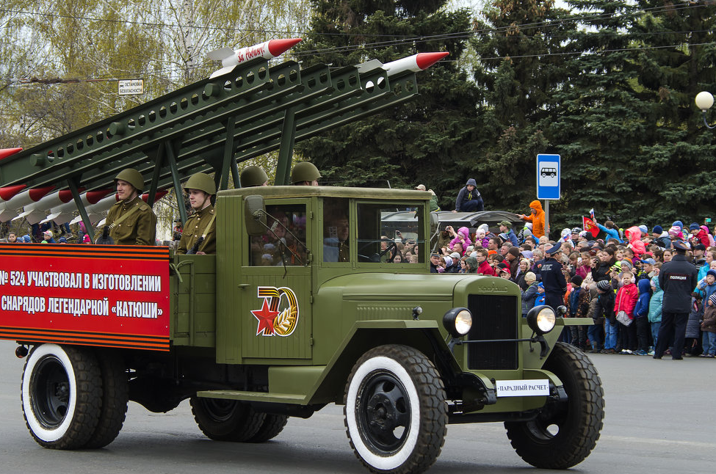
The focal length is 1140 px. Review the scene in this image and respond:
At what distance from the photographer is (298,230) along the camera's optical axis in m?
9.01

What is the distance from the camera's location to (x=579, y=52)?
36.3 m

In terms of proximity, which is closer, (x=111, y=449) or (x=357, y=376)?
(x=357, y=376)

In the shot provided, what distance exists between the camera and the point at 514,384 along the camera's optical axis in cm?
825

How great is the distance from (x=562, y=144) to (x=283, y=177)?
85.8 feet

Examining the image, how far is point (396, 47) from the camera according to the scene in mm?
36126

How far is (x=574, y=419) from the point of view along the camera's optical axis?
340 inches

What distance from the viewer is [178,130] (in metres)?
9.75

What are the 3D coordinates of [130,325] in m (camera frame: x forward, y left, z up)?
(9.37, 1.87, -0.73)

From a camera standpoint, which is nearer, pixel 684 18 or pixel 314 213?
pixel 314 213

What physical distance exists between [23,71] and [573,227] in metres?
24.3

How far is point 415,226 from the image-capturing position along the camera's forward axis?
9.67m

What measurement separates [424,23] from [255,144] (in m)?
25.9

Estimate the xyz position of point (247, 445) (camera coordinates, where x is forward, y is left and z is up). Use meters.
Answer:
(10.38, 1.00, -1.90)

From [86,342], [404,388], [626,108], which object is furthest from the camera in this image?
[626,108]

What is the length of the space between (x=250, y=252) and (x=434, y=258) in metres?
4.80

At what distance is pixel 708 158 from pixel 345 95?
25598 mm

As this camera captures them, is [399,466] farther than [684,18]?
No

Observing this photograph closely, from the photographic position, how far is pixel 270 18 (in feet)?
136

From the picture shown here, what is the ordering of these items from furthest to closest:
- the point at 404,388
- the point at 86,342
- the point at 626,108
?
the point at 626,108 → the point at 86,342 → the point at 404,388

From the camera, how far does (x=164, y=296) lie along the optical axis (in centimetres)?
913

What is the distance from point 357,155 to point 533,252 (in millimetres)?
16011

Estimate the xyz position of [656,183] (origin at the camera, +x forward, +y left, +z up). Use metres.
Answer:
(34.30, -8.92, 1.59)
